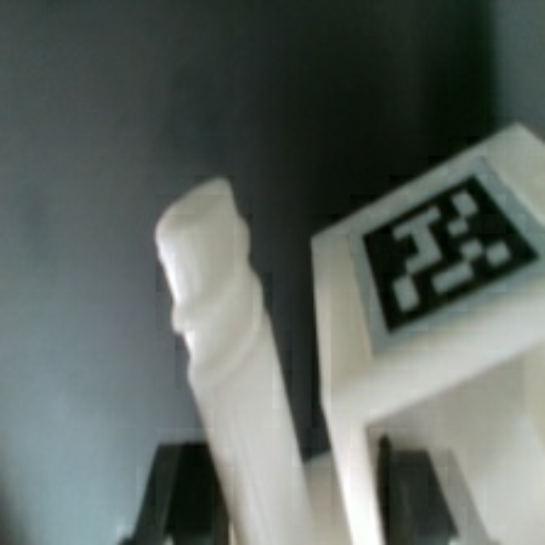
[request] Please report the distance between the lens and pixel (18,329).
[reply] 104 millimetres
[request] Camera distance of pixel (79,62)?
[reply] 85 millimetres
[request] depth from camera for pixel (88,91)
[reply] 87 millimetres
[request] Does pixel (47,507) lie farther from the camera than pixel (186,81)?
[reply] yes
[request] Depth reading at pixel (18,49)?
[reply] 85 millimetres
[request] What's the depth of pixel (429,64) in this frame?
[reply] 84 millimetres
